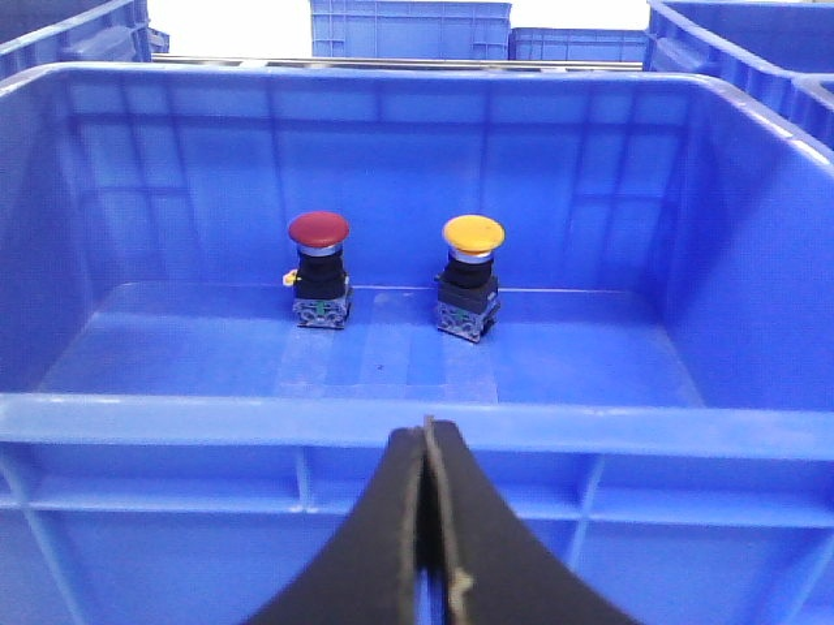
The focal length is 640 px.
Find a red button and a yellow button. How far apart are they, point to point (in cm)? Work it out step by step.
Red button: pixel (319, 228), depth ≈ 39.5 cm
Yellow button: pixel (473, 235), depth ≈ 38.3 cm
Offset across the image ≈ 9.4 cm
Depth offset = 39.5 - 38.3 = 1.2 cm
Straight-line distance = √(offset across the image² + depth offset²) = √(9.4² + 1.2²) = 9.5 cm
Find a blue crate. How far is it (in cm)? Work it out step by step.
Position in the image: (366, 29)
Opposite edges: (313, 28), (508, 30)
Span in pixels = √((508 - 313)² + (30 - 28)²) = 195 px
Actual span ≈ 34.4 cm
Depth = focal length × actual span / span in pixels = 640 × 34.4 / 195 = 112.9 cm
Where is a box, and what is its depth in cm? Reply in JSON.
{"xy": [701, 33], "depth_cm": 50.2}
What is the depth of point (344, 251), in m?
0.45
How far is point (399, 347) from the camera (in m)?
0.41
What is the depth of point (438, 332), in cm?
42.0
